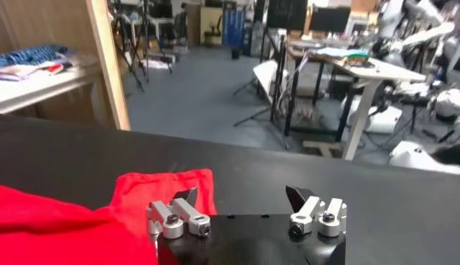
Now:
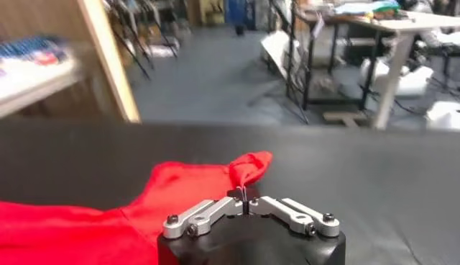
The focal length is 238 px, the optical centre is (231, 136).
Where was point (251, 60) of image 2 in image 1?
[242, 84]
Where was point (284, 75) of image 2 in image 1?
[271, 102]
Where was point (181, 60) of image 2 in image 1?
[176, 75]
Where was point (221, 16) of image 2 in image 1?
[219, 38]
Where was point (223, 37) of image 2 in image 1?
[219, 58]
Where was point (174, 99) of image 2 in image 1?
[164, 112]
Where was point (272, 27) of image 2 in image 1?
[266, 55]
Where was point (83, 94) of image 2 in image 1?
[80, 99]
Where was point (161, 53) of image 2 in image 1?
[157, 66]
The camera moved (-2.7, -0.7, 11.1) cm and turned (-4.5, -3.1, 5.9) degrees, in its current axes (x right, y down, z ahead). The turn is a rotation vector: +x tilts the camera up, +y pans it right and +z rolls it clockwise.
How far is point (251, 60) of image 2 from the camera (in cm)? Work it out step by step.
Match in image 1: (242, 84)
Lens distortion: small
Corrected for the turn = (242, 84) rotated by (4.5, 3.1, -5.9) degrees = (249, 62)
Parallax in x = 249 - 251 = -2 px, too small to triangulate
Estimated depth ≈ 358.7 cm
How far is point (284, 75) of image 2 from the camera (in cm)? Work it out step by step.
Match in image 1: (271, 102)
Lens distortion: small
Corrected for the turn = (271, 102) rotated by (4.5, 3.1, -5.9) degrees = (280, 78)
Parallax in x = 280 - 284 = -4 px, too small to triangulate
Estimated depth ≈ 277.8 cm
